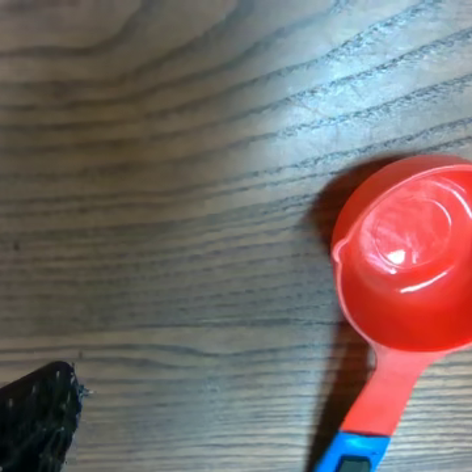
Advance the TCP 8 cm along its approach direction: would it remain short of the scoop?
[A] No [B] Yes
=> [A]
How should I move — left/right, up/down — so the gripper aims at the scoop?
[A] 5.6 cm right, then 0.7 cm up [B] 5.6 cm left, then 0.7 cm up
=> [A]
